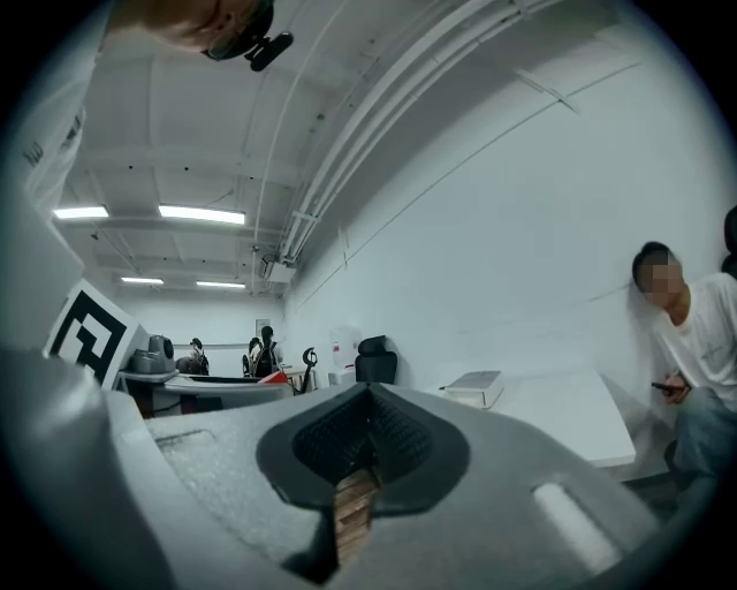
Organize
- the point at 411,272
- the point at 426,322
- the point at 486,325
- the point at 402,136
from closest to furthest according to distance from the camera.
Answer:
the point at 486,325 → the point at 426,322 → the point at 411,272 → the point at 402,136

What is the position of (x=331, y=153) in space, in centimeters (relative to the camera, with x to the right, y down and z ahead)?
(-36.9, -130.1, 130.9)

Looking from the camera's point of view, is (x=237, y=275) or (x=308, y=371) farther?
(x=237, y=275)

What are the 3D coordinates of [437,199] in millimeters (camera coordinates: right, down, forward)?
(490, -720, 1159)

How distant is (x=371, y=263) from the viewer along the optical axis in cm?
175.6

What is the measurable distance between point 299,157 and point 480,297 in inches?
111.87

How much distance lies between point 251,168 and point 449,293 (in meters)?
3.025

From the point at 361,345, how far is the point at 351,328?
0.932 feet

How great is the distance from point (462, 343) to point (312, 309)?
2.679 metres

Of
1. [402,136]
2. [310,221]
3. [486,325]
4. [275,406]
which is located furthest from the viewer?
[310,221]

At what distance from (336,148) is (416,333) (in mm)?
1723

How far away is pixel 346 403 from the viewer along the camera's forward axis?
0.275ft

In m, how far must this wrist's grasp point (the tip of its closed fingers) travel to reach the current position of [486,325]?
1.020

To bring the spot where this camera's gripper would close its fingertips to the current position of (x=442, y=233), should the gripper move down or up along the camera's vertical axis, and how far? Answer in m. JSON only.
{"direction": "up", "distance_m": 0.493}

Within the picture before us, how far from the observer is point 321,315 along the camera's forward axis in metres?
2.713

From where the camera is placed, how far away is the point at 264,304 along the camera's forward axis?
5154mm

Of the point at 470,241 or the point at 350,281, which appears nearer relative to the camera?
the point at 470,241

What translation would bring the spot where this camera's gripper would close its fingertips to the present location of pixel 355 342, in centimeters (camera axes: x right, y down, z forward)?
(-16.6, 44.5, 170.7)

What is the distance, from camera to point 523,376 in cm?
68.0

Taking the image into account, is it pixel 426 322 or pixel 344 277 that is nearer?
pixel 426 322

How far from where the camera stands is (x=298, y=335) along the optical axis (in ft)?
12.413

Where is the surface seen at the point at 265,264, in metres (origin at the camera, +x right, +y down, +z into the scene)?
(-2.216, -0.663, 3.280)

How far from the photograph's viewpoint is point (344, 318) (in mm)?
2125

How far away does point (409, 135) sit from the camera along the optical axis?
137.9 centimetres

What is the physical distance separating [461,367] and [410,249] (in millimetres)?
935

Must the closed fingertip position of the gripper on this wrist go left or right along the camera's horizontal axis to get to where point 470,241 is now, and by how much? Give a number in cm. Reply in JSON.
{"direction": "right", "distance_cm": 62.2}

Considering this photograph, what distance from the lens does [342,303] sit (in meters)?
2.189
